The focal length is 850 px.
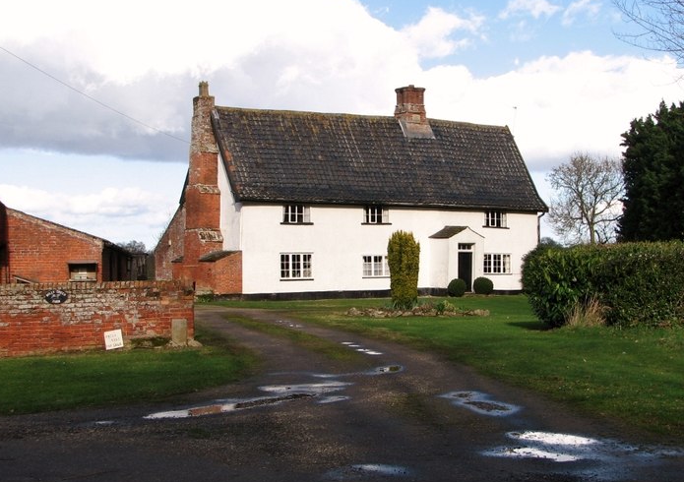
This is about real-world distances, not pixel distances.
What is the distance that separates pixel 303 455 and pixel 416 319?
18472 mm

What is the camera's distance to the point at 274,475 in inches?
316

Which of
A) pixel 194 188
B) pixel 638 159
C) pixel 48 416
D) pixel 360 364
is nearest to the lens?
pixel 48 416

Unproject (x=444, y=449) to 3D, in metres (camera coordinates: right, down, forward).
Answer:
(1.10, 2.25, 9.10)

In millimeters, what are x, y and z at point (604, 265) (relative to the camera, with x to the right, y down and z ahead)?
(6526, 598, 20948)

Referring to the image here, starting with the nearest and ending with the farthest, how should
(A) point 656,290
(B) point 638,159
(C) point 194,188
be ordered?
(A) point 656,290, (C) point 194,188, (B) point 638,159

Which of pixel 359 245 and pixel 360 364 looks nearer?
pixel 360 364

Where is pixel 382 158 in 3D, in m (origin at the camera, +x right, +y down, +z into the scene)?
(2.20, -4.47, 46.14)

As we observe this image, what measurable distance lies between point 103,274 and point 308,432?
24434 mm

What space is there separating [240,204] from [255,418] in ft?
101

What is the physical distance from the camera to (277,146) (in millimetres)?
43976

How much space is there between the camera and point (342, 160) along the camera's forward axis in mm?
45011

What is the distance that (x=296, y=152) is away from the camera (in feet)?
145

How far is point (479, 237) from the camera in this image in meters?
46.4

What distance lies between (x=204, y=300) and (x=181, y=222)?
33.0 feet

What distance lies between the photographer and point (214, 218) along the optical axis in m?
44.5

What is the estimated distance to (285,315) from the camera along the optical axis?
1164 inches

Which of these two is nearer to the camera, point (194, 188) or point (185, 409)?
point (185, 409)

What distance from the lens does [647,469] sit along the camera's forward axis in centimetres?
812

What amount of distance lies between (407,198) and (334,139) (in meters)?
5.16

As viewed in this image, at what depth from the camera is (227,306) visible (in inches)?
1415

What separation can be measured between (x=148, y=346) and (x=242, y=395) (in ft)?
20.3

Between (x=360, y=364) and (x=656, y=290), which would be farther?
(x=656, y=290)
